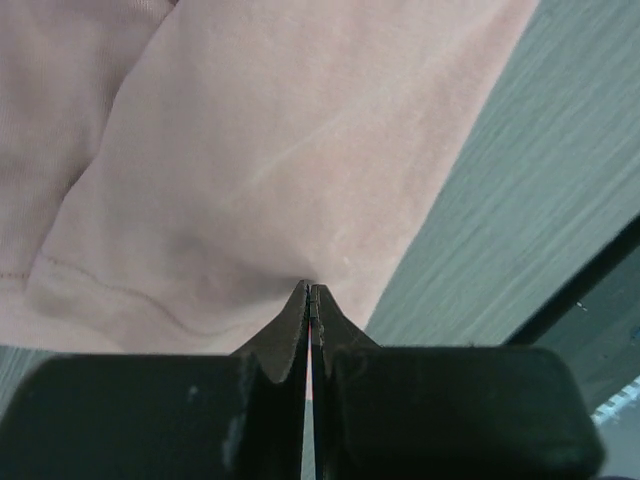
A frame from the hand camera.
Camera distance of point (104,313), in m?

In camera coordinates, point (104,313) has a depth of 0.160 m.

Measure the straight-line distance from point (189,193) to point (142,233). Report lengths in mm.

Point (189,193) and point (142,233) sit about 25 mm from each other.

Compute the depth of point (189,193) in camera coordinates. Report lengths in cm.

The distance from the camera to point (189,193) is 13.7 cm.

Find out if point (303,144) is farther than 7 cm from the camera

Yes.

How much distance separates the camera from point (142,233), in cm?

The range from the camera to point (142,233) is 14.4 cm.

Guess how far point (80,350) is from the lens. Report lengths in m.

The estimated depth of point (80,350) from the camera is 0.168 m.

